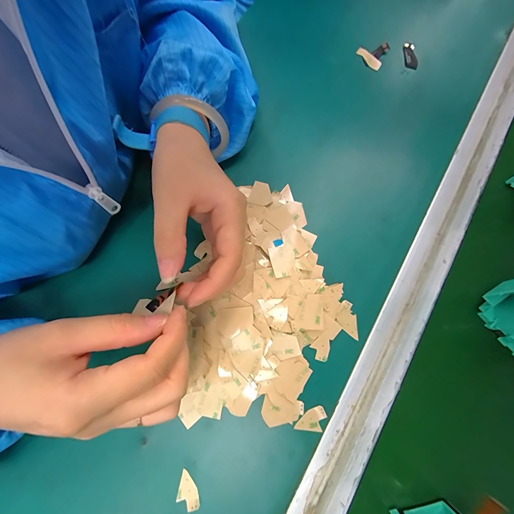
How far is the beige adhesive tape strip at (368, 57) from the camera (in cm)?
32.7
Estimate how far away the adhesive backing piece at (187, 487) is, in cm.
20.7
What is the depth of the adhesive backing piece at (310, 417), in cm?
21.6
